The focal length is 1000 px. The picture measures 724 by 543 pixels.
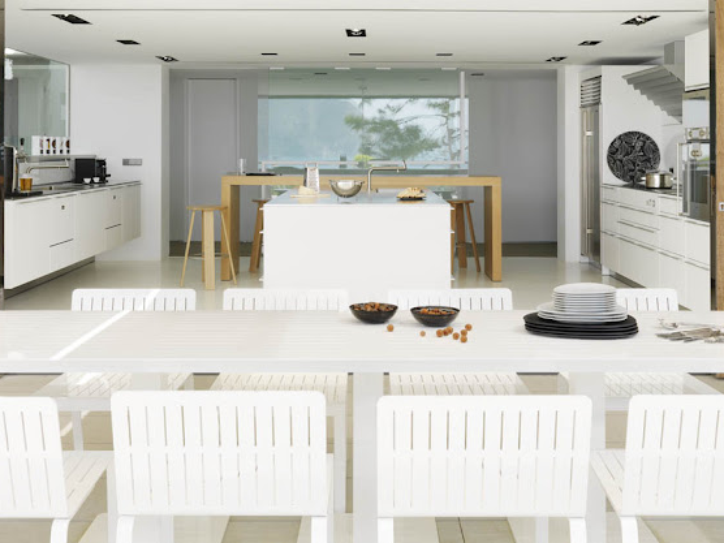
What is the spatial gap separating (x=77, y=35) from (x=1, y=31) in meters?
3.56

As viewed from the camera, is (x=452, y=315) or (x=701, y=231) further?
(x=701, y=231)

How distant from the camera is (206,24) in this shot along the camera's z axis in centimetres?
829

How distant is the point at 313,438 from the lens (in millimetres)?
2138

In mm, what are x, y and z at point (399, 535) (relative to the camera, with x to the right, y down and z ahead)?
(121, 865, 3291)

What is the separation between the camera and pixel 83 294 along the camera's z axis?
3.97 metres

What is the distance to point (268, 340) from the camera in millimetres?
2902

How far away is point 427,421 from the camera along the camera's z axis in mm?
2089

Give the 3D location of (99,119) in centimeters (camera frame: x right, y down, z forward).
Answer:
(-308, -179, 1176)

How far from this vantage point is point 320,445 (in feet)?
7.03

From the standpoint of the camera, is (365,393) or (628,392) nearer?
(365,393)

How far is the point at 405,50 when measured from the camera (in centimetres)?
1015

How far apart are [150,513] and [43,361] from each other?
2.04 ft

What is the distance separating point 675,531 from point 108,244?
7.79 meters

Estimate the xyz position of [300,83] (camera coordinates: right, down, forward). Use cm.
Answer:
(-68, -207, 1110)

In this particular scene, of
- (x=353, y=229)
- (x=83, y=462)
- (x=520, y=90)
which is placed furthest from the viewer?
(x=520, y=90)

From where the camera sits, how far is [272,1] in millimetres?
7236

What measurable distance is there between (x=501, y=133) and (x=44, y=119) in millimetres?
6202

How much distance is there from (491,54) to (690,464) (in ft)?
28.7

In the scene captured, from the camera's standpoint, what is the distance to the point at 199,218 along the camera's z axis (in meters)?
13.6

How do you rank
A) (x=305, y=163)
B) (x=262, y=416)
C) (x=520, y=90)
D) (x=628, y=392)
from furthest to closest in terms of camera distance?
(x=520, y=90), (x=305, y=163), (x=628, y=392), (x=262, y=416)

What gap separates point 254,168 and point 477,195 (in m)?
3.09

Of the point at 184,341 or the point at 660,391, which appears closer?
the point at 184,341
